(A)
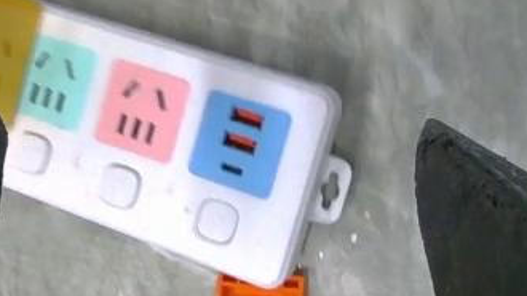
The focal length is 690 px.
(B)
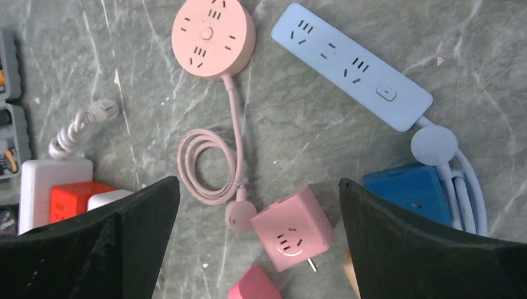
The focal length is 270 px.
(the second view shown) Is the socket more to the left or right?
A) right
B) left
A

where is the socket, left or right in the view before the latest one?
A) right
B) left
B

